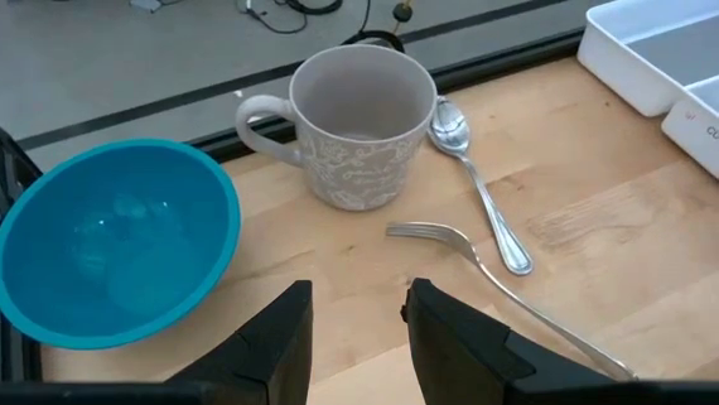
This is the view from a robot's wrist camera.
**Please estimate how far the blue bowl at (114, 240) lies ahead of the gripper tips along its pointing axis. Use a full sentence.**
Along where the gripper points, the separation between its tips and the blue bowl is 18.8 cm.

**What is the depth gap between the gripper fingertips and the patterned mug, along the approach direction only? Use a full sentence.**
Looking down the gripper's axis, the fingertips are behind the patterned mug by 27.4 cm.

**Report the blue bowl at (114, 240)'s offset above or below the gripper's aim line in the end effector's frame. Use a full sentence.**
The up/down move of the end effector in its own frame that lines it up with the blue bowl at (114, 240) is 5.6 cm down.

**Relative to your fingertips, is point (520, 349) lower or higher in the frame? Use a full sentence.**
Point (520, 349) is lower in the frame.

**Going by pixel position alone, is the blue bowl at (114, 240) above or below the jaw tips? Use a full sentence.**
In the shot, the blue bowl at (114, 240) is above the jaw tips.

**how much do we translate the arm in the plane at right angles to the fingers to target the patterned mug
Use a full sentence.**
Centering the claw on the patterned mug means moving it 2.6 cm right and 1.9 cm up.

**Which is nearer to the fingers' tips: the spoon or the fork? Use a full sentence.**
Considering the spoon and the fork, the one nearest the gripper tips turns out to be the fork.

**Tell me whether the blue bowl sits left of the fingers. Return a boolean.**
true

